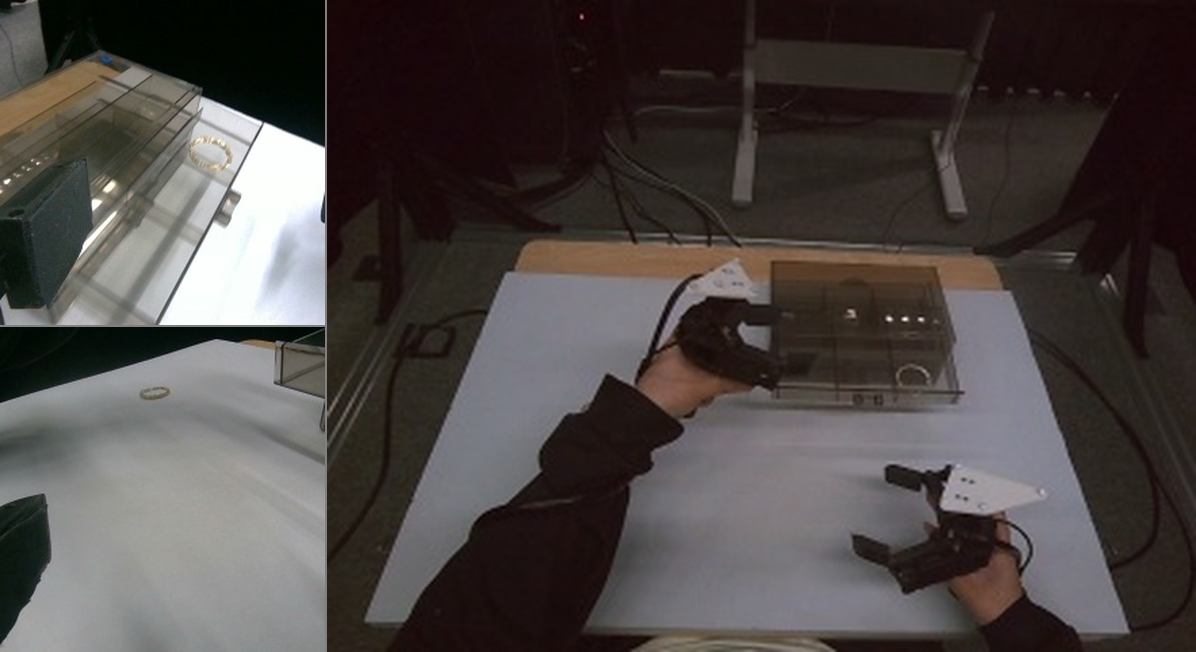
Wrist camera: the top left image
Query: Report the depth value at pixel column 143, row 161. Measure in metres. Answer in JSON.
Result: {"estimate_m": 0.248}
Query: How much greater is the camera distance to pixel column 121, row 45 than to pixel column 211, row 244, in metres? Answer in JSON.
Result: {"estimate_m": 1.161}
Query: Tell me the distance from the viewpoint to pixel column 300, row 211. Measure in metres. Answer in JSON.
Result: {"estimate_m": 0.348}
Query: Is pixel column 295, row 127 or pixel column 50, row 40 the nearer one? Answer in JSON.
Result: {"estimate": "pixel column 295, row 127"}
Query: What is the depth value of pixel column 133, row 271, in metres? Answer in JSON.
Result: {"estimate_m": 0.196}
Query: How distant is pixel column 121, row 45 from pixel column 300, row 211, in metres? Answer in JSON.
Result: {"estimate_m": 1.336}
